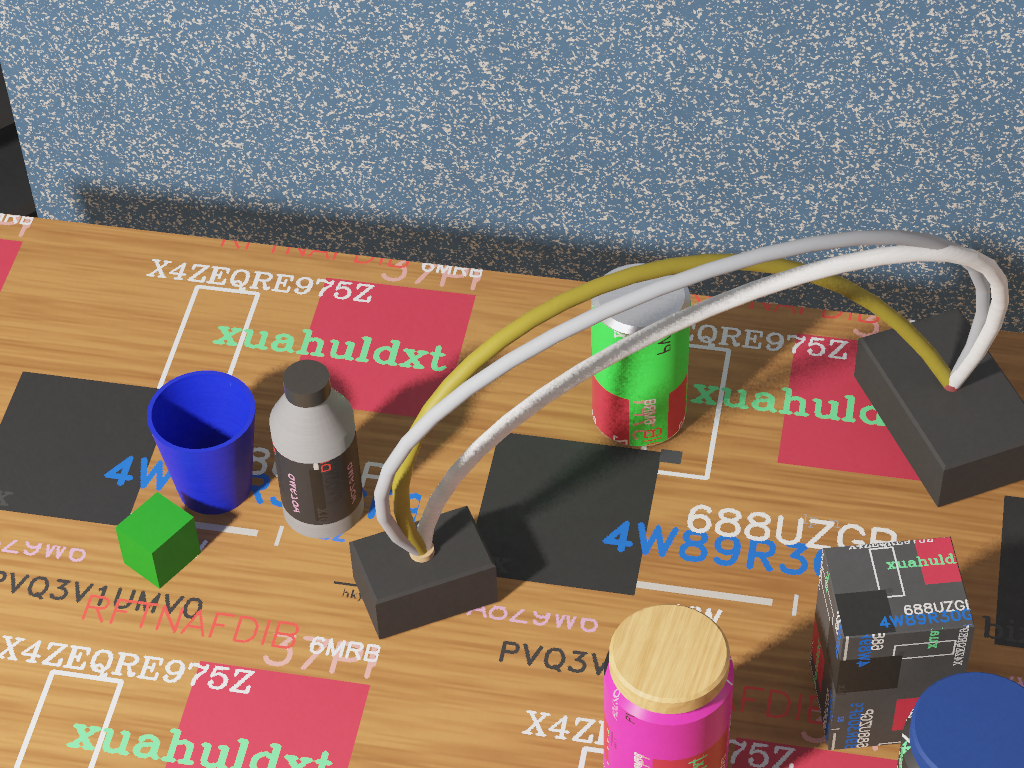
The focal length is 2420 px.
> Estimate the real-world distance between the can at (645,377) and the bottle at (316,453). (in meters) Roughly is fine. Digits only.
0.2
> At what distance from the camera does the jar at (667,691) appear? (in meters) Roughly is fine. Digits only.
1.4
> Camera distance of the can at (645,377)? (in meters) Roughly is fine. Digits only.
1.6
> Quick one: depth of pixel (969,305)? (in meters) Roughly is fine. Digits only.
2.1
